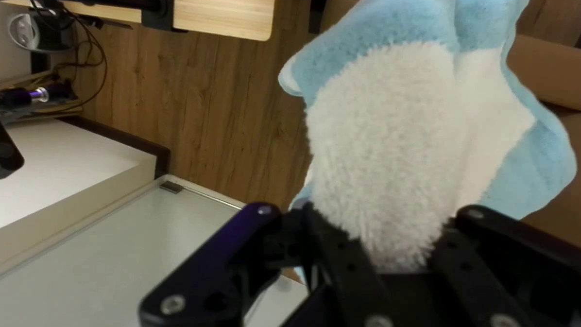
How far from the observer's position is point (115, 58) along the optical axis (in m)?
1.86

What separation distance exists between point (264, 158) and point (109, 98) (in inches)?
36.78

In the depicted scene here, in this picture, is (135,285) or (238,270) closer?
(238,270)

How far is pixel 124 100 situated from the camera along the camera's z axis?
1.93m

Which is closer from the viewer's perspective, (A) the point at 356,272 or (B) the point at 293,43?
(A) the point at 356,272

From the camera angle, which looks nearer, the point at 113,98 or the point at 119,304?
the point at 119,304

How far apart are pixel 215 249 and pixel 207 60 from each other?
173.6 cm

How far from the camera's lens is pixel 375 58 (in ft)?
0.41

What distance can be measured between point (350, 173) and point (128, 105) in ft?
6.71

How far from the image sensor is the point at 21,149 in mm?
1605

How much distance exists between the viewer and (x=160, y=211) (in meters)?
1.78

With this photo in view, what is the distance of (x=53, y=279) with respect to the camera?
4.184 ft

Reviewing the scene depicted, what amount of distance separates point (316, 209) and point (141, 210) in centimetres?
179.4

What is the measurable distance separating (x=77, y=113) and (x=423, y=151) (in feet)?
7.61

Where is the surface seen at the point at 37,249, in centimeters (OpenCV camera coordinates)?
(-93.0, 31.5, 132.5)

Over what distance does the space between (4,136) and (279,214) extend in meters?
0.47

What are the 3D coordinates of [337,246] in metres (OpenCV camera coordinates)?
(0.013, 0.023, 0.099)

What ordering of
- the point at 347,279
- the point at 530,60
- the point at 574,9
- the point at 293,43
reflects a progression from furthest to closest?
the point at 293,43
the point at 574,9
the point at 530,60
the point at 347,279

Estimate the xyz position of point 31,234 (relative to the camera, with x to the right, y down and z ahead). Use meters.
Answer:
(-0.920, 0.252, 1.280)

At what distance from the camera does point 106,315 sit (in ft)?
3.91

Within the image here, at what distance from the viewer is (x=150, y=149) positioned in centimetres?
192.0

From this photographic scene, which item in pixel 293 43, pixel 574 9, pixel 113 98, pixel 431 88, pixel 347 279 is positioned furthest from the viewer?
pixel 113 98

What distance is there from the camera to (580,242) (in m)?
0.61
